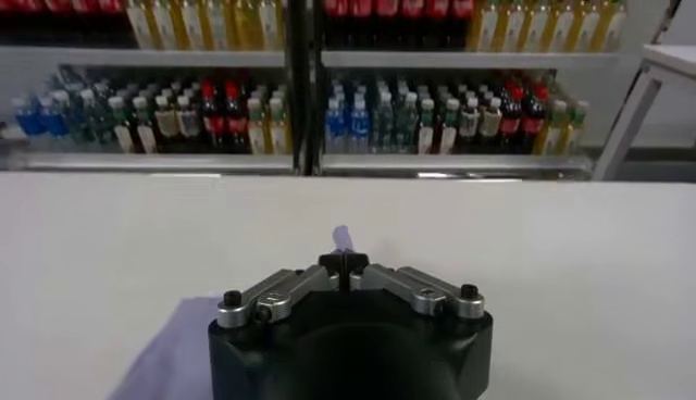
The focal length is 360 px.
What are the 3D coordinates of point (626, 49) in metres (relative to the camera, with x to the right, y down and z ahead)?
(0.805, -0.452, 1.046)

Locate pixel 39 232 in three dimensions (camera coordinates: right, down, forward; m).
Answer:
(-0.253, 0.023, 0.290)

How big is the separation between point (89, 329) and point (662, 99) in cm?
249.6

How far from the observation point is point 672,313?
0.241 metres

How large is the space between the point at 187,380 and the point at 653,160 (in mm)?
2620

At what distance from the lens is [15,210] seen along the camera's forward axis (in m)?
0.312

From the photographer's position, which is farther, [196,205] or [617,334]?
[196,205]

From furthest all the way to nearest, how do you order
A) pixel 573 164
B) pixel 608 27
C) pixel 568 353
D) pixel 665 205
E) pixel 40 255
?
pixel 573 164, pixel 608 27, pixel 665 205, pixel 40 255, pixel 568 353

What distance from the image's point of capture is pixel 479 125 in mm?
1204

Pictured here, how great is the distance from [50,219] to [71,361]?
15.8 centimetres

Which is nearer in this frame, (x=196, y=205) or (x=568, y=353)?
(x=568, y=353)

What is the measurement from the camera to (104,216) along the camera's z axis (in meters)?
0.307

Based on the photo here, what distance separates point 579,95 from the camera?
1293mm

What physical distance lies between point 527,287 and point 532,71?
1300 millimetres

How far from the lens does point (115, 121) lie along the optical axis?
1159 millimetres

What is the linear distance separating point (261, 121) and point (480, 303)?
110.3 centimetres

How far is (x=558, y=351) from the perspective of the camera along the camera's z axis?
217 mm

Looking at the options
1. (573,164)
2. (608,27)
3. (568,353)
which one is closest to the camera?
(568,353)

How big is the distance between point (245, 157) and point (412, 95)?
22.56 inches

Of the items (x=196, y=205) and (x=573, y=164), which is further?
(x=573, y=164)

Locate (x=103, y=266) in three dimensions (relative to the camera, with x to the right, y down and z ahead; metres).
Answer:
(-0.182, 0.046, 0.262)

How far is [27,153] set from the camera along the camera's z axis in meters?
1.164

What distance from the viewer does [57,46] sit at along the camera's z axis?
3.317 feet
